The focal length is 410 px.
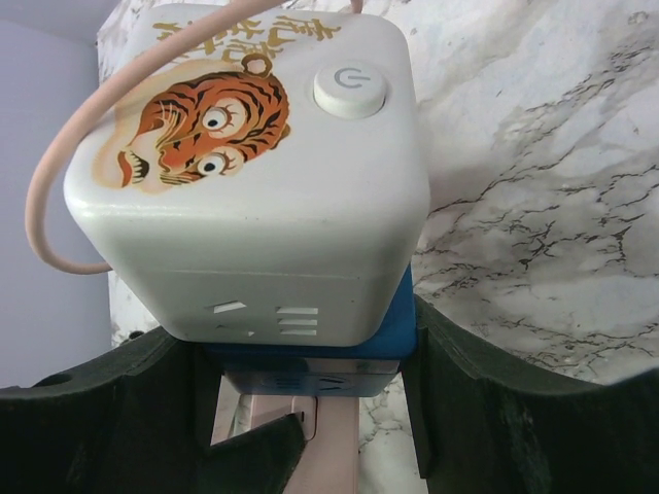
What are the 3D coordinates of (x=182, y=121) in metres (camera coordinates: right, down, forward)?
(-0.025, -0.022, 0.069)

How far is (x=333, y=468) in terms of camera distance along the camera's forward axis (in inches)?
6.12

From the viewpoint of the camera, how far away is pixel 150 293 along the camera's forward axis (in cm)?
7.9

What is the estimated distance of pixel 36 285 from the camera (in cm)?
62.5

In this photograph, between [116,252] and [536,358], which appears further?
[536,358]

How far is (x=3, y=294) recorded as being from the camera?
0.597m

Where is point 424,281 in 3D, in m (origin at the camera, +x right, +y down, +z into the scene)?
(0.056, 0.019, 0.244)

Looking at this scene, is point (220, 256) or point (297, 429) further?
point (297, 429)

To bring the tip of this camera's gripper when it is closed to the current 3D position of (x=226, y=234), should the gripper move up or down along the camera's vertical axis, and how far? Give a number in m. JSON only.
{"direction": "up", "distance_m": 0.022}

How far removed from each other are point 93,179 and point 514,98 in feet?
0.668

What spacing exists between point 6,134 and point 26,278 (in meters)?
0.223

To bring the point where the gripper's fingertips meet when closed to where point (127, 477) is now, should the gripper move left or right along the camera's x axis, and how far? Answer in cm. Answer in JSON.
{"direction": "left", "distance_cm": 3.1}

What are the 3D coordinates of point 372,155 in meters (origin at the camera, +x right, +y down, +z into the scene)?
(0.006, -0.015, 0.065)

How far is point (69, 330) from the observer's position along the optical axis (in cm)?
65.1

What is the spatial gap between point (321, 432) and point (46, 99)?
747 millimetres

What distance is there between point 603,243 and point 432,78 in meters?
0.129

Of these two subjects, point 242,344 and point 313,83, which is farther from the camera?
point 242,344

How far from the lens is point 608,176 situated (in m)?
0.177

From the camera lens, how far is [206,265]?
7.0 centimetres

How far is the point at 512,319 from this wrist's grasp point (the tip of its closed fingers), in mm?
117

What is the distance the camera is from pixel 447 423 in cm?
9.1

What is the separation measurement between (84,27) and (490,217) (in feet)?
2.434

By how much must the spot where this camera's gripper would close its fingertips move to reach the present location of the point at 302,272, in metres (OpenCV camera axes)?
(0.001, -0.016, -0.077)

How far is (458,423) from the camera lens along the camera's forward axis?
83 millimetres

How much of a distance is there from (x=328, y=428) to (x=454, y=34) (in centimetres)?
21.5

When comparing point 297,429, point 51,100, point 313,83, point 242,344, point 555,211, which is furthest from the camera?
point 51,100

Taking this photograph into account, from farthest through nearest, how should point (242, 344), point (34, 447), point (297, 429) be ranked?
point (297, 429), point (242, 344), point (34, 447)
